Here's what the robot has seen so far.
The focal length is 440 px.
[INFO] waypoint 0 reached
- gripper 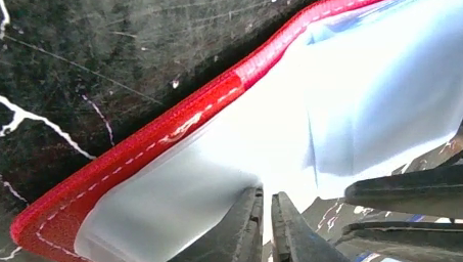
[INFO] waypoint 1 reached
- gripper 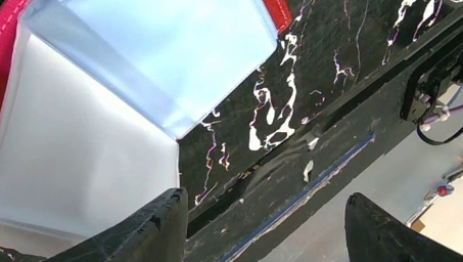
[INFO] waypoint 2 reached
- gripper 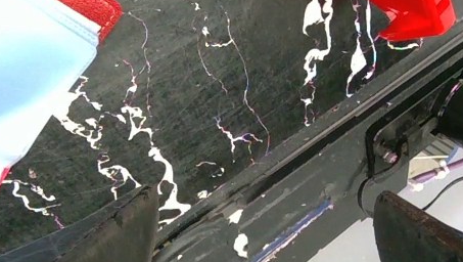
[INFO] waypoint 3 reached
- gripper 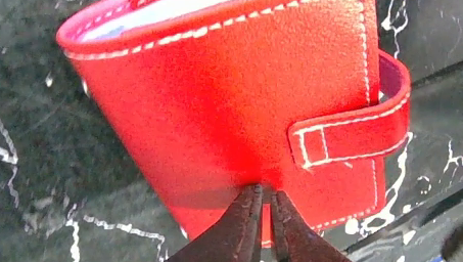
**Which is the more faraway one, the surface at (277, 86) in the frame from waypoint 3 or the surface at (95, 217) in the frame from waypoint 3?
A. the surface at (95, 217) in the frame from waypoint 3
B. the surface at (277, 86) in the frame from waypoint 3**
A

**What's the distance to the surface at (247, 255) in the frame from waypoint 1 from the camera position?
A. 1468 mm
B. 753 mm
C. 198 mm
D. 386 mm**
D

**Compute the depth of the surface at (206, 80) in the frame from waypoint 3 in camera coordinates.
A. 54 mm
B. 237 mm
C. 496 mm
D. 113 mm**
D

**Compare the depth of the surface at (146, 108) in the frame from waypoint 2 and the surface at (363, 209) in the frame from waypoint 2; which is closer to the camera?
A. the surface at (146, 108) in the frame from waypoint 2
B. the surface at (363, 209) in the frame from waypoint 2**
A

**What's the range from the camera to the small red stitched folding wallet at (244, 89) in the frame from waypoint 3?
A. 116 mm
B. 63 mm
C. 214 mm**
A

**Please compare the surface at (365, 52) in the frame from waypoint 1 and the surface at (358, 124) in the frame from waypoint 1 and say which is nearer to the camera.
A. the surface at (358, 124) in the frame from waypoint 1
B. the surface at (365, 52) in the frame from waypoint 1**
B

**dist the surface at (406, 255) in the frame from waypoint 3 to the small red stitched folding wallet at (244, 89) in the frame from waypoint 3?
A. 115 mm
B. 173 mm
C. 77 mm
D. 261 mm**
D

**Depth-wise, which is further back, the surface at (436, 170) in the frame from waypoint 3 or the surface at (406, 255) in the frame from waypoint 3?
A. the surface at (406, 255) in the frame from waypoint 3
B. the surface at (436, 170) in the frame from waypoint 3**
A

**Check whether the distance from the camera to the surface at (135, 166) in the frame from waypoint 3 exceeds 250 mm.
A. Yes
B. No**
B

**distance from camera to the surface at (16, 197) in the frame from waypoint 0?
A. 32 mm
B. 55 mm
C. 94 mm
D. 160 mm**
C

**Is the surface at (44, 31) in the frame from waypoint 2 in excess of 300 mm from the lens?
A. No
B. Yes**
A

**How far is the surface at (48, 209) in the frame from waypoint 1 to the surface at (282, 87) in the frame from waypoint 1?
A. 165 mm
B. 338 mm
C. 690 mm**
A

